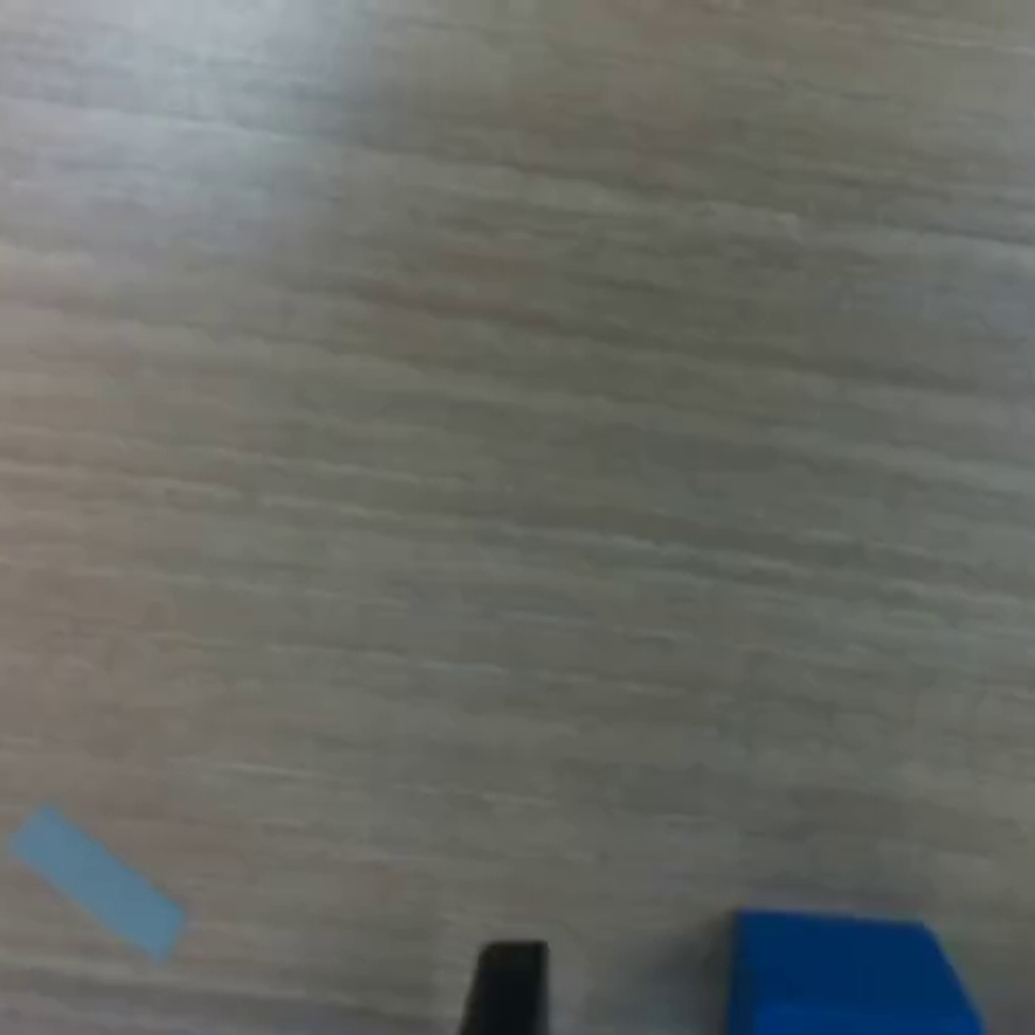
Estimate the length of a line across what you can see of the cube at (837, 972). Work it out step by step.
Physical size ≈ 2.7 cm
Endpoints: (729, 972), (954, 972)
Apparent size = 954 - 729 = 225 px
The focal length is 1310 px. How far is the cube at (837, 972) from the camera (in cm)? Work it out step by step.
Depth = focal length · physical size / apparent size = 1310 · 2.7 / 225 = 15.7 cm
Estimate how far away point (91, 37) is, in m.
0.154
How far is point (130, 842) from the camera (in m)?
0.164
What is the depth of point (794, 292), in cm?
16.0
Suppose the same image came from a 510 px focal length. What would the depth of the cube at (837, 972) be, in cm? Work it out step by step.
Depth = focal length · physical size / apparent size = 510 · 2.7 / 225 = 6.1 cm
